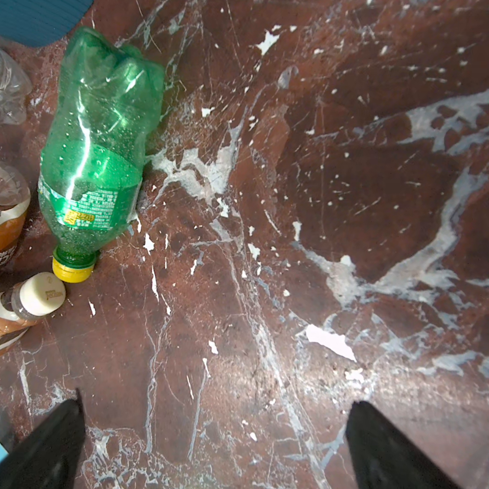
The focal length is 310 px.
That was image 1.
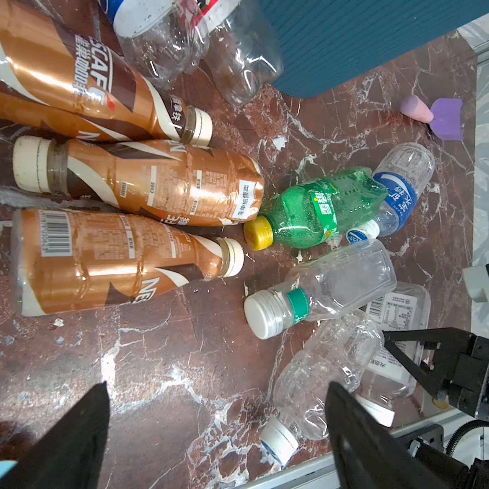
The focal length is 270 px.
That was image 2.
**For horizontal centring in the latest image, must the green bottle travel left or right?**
Left.

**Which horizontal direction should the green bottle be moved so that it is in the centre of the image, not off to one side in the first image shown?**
Right.

